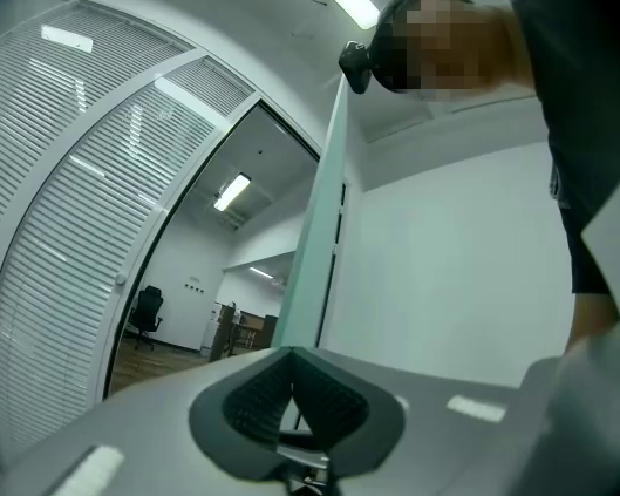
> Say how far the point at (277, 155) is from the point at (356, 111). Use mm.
1219 millimetres
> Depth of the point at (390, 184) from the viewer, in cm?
129.3 centimetres
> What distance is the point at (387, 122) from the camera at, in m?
1.745 metres
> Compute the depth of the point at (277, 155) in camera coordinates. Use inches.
94.2 inches
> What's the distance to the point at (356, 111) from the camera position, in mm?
1684 millimetres
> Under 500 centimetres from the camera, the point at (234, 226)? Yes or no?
yes
